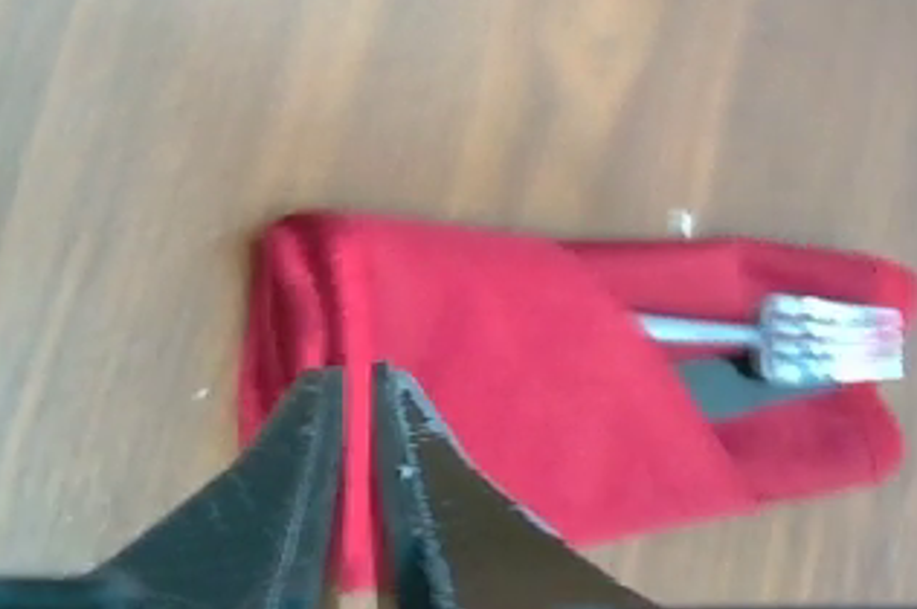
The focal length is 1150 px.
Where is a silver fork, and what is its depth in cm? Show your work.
Location: (802, 340)
Opposite edges: (771, 297), (771, 381)
Apparent span = 381 - 297 = 84 px
Physical span ≈ 2.6 cm
Depth = focal length * physical span / apparent span = 1150 * 2.6 / 84 = 35.6 cm
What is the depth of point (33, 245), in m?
0.230
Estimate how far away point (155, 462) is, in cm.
24.4
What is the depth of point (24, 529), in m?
0.228
